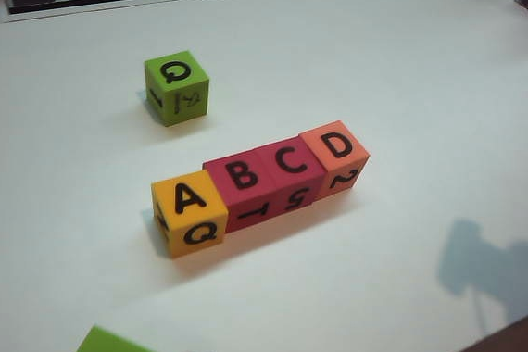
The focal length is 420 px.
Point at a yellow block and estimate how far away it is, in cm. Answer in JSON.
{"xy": [189, 207], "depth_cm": 34.3}
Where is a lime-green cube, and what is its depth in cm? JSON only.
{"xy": [177, 81], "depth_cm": 42.8}
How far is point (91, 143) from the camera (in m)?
0.434
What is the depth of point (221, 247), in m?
0.382
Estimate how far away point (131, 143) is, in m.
0.440
